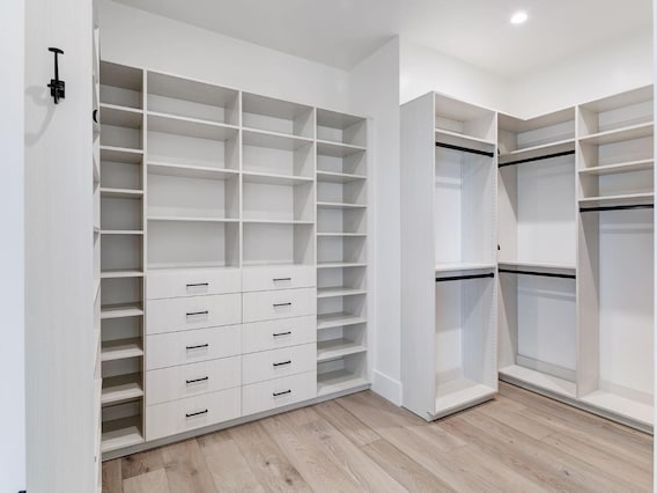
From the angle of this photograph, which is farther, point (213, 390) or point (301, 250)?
point (301, 250)

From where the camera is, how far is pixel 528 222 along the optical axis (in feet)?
10.6

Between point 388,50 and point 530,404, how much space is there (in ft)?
9.72

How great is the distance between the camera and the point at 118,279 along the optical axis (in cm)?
229

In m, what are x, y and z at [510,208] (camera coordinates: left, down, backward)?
(-1.71, -0.35, -3.27)

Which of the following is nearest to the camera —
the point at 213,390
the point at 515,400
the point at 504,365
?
the point at 213,390

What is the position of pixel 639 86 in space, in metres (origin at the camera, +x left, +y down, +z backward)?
(-2.13, -1.10, -2.37)

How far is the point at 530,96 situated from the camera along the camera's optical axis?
326 cm

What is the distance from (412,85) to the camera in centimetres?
277

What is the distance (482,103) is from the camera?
324 cm

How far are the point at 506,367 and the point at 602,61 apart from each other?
2668 millimetres

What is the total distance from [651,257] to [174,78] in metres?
3.51

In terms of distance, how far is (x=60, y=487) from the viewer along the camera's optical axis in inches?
32.9

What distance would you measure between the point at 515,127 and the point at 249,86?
234cm

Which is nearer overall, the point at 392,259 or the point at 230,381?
the point at 230,381

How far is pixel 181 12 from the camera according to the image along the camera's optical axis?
240cm

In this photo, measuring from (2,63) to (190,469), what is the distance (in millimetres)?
2093

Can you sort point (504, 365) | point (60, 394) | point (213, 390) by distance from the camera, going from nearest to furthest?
point (60, 394) < point (213, 390) < point (504, 365)

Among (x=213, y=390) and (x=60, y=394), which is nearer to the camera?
(x=60, y=394)

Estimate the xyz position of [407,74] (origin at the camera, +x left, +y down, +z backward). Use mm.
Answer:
(-623, -1344, -2743)

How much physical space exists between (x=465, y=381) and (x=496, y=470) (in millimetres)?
1106

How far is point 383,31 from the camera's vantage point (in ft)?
8.63

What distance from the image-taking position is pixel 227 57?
2.69 m
